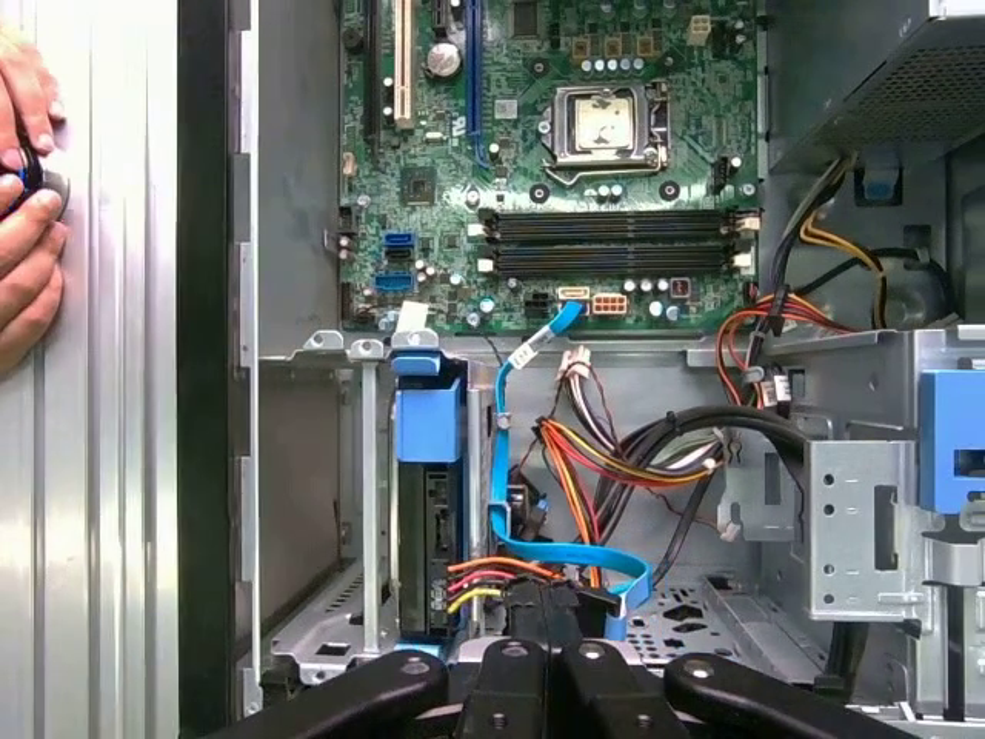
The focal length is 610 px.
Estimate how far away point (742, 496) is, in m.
0.310
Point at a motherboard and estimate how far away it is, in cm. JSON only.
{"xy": [548, 153], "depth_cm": 36.4}
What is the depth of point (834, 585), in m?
0.206
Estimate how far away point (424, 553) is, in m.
0.228
